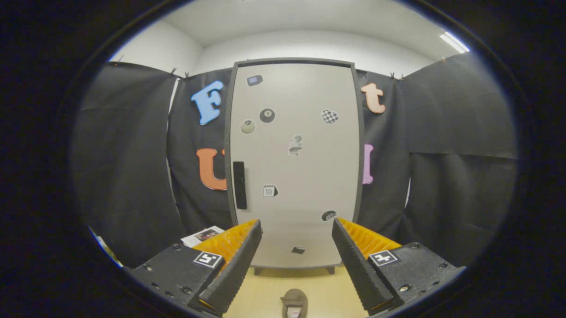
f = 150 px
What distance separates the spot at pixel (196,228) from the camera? 0.973 m
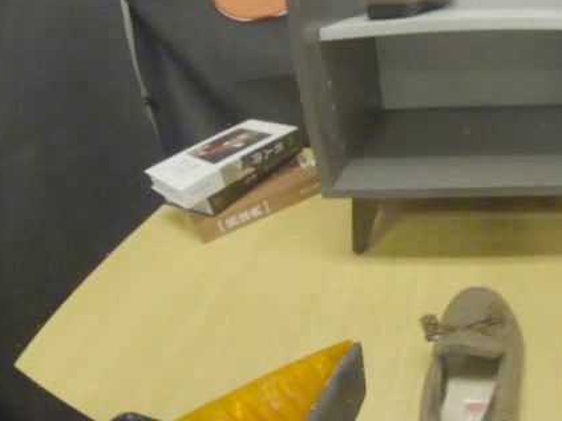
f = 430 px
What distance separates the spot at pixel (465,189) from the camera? 0.448 m
